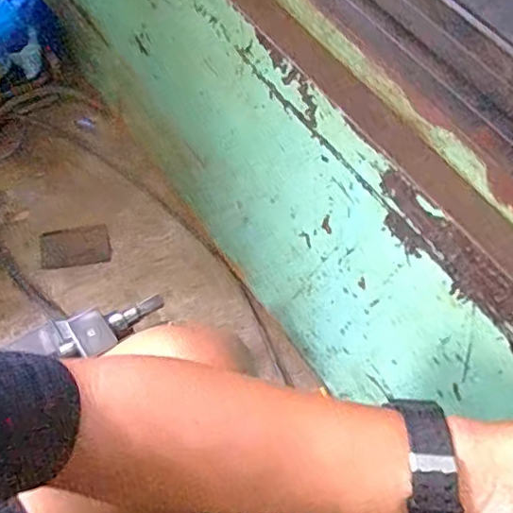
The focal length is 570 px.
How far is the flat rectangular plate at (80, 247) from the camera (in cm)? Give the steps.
Endpoints: (39, 252), (111, 243)
True span ≈ 12.7 cm
Span in the image = √((111 - 39)² + (252 - 243)²) = 73 px
Distance = focal length × true span / span in the image = 570 × 12.7 / 73 = 99.2 cm
